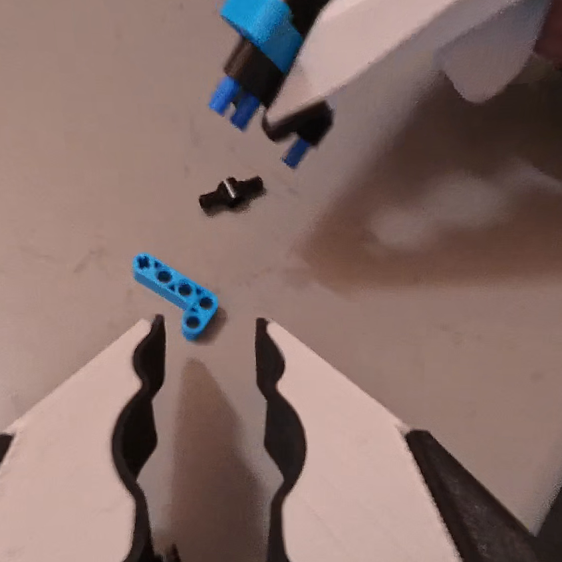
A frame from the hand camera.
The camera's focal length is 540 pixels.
the blue L-shaped beam at <176, 294> distance from point <81, 507> (centimeters) = 10.4
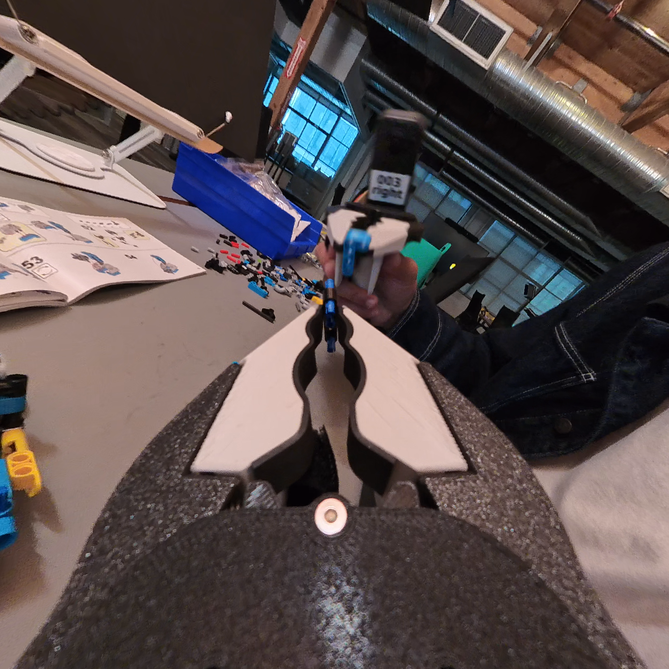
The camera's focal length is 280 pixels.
the open instruction booklet at <83, 246> distance from the small black-and-blue pin assembly at <329, 315> (centimeters) = 27.4
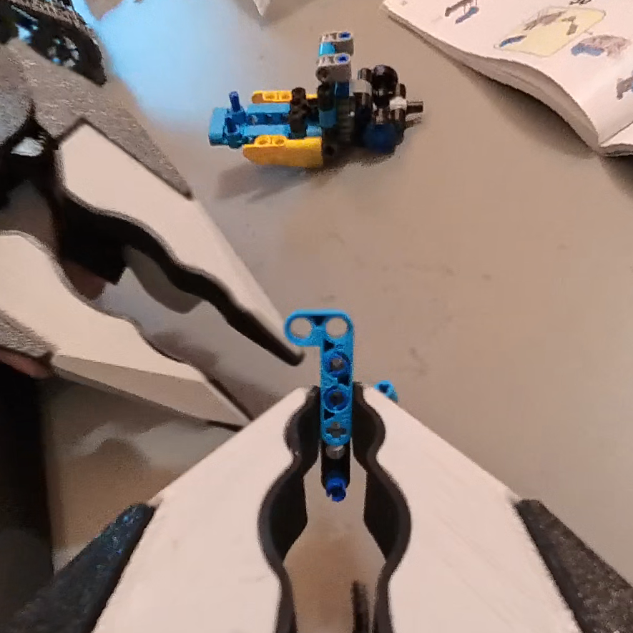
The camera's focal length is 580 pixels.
point <355, 629> distance from the small blue-and-black assembly at <328, 387> (centimeters) = 8.7
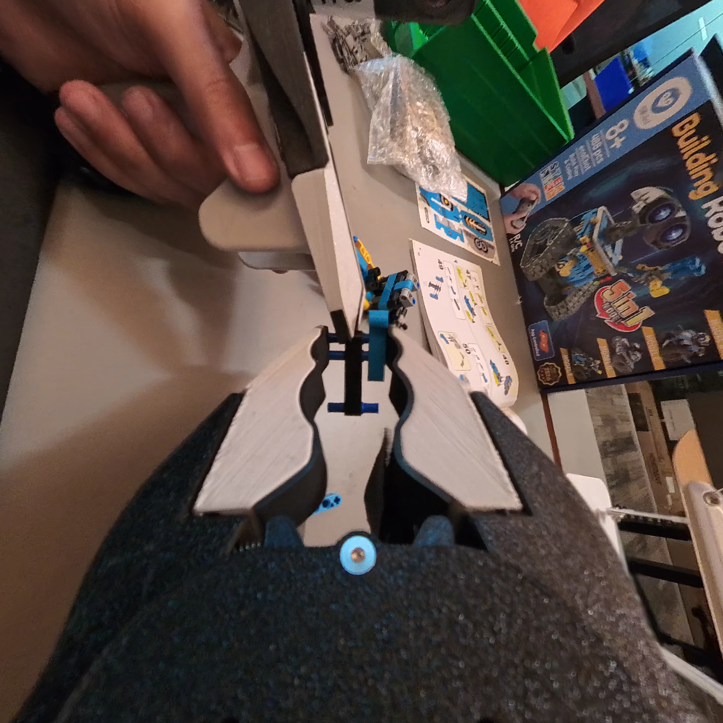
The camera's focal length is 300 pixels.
the small black beam at <353, 375> distance from the light-blue beam at <377, 344> (centimeters) = 1.8
